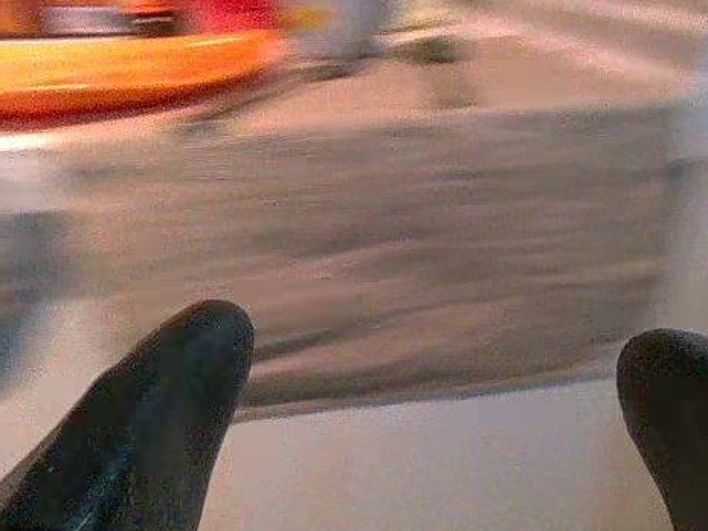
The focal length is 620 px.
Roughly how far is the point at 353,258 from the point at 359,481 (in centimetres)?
19.3

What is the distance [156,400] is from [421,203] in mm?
272

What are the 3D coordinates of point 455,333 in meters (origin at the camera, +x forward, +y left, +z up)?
(0.375, -0.062, -0.042)

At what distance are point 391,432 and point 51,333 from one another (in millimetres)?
224

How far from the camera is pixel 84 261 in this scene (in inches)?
12.65

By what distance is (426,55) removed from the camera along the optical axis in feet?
1.555

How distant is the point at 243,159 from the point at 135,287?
9.0cm

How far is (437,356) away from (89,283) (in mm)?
201

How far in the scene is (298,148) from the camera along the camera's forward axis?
313 millimetres

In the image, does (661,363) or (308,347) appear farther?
(308,347)

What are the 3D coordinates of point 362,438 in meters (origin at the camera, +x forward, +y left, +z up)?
(0.425, -0.006, -0.121)

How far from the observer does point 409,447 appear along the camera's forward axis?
17.14 inches

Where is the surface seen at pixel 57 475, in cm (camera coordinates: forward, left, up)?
(6.1, 2.9, -2.1)

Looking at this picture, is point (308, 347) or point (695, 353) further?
point (308, 347)

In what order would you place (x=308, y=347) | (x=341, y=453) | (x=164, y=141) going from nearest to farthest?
(x=164, y=141) < (x=308, y=347) < (x=341, y=453)

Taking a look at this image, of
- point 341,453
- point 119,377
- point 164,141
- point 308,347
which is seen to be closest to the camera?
point 119,377

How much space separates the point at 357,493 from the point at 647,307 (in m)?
0.244

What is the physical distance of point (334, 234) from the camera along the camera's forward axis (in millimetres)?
333

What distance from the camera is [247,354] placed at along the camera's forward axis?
0.106 metres

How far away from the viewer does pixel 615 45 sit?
42.5 cm

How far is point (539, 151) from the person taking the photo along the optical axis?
32.9 centimetres

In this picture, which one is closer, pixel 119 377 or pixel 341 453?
pixel 119 377

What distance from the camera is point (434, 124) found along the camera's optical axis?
32.2 cm
